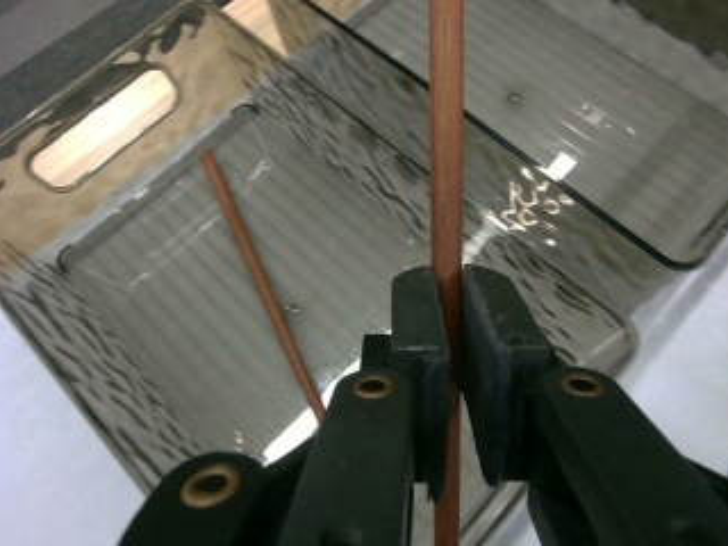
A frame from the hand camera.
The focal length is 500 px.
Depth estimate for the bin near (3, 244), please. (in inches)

10.2

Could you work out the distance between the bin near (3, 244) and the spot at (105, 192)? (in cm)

5.8

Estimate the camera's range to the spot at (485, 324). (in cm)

8.0

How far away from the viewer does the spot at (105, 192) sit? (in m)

0.297

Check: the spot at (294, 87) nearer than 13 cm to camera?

No.

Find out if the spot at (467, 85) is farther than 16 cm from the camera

Yes.

